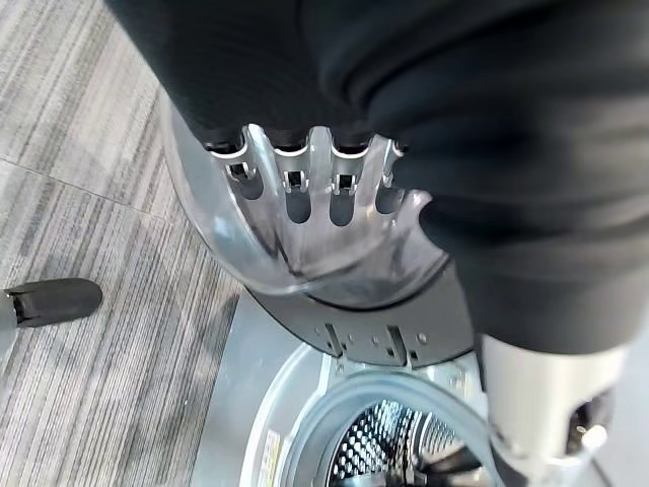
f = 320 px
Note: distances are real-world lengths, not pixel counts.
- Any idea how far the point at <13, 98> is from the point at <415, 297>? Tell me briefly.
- Roughly 25.1in.
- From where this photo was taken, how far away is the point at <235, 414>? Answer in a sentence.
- I'd estimate 22.4in.
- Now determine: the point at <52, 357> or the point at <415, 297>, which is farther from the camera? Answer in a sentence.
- The point at <52, 357> is further.
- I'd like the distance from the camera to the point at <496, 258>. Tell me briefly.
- 3.0in, roughly.
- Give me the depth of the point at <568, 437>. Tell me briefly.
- Estimated at 4.9in.
